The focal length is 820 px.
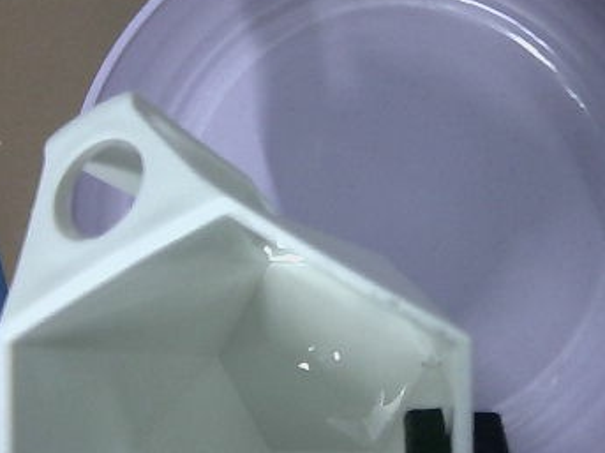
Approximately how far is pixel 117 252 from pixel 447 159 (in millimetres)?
141

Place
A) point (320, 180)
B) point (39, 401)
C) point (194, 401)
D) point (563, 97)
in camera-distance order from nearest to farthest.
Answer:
point (39, 401)
point (194, 401)
point (563, 97)
point (320, 180)

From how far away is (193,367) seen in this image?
20.1cm

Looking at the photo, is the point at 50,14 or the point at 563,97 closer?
the point at 563,97

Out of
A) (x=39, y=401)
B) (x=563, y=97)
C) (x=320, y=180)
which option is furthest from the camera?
(x=320, y=180)

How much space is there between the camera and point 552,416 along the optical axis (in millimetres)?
257

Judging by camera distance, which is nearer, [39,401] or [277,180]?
[39,401]

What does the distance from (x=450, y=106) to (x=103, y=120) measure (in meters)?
0.126

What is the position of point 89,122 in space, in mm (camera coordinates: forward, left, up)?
(164, 41, 20)

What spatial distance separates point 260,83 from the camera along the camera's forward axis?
0.264 meters

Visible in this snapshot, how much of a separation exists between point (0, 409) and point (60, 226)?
0.104 ft

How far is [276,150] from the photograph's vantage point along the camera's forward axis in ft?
0.875

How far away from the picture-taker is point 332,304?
216mm

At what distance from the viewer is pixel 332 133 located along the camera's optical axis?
0.263 meters

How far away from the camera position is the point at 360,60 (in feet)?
0.845

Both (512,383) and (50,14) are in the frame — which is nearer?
(512,383)

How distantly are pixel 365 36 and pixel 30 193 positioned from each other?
0.416ft

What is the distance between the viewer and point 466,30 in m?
0.248

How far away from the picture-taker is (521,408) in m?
0.261

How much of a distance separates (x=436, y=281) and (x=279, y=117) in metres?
0.073

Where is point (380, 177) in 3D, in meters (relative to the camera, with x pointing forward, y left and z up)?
(0.262, -0.025, 0.016)

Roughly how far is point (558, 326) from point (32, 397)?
0.165 m

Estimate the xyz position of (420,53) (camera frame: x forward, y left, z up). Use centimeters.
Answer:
(25.3, -3.7, 5.5)
